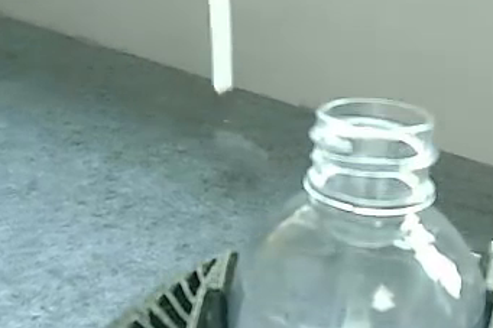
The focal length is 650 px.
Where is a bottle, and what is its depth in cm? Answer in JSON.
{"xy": [359, 295], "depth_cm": 10.2}
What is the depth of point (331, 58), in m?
0.509
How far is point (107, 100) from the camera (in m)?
0.511
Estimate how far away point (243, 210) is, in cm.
39.1
